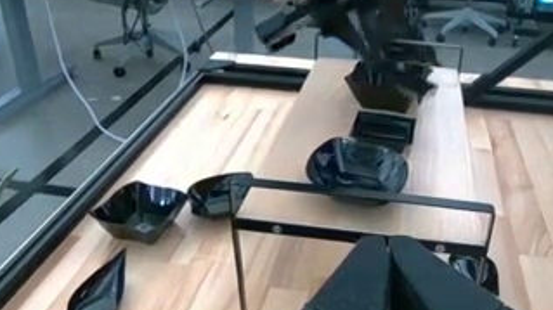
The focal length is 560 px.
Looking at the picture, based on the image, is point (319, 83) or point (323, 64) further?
point (323, 64)

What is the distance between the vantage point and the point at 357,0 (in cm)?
51.4

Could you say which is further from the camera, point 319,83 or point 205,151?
point 205,151

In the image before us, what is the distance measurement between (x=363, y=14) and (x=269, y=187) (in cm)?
19.6

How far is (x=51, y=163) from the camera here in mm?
2500

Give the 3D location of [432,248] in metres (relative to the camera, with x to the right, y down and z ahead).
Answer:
(0.120, 0.072, 0.420)

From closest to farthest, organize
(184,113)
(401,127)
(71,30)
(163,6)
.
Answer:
(401,127)
(184,113)
(163,6)
(71,30)

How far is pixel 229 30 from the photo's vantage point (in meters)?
3.710

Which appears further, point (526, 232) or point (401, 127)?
point (526, 232)

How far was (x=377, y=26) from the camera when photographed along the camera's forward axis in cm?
53.2

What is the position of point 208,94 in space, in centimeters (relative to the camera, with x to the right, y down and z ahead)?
(-11.9, -11.0, 104.6)

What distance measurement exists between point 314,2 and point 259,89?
1.821 ft

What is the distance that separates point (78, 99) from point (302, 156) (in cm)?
275.5

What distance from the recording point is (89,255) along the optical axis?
2.101ft

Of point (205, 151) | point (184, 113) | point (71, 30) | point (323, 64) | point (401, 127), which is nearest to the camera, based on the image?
point (401, 127)

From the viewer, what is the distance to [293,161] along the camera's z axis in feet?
1.724

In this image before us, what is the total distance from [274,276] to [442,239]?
9.49 inches

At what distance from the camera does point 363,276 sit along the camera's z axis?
84 millimetres

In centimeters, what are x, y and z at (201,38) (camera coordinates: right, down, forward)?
(-44.9, -71.8, 357.3)

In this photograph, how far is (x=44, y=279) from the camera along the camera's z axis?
0.606 metres

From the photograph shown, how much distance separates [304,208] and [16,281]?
327 mm

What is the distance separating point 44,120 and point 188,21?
4.076 feet

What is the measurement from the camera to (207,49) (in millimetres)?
3574
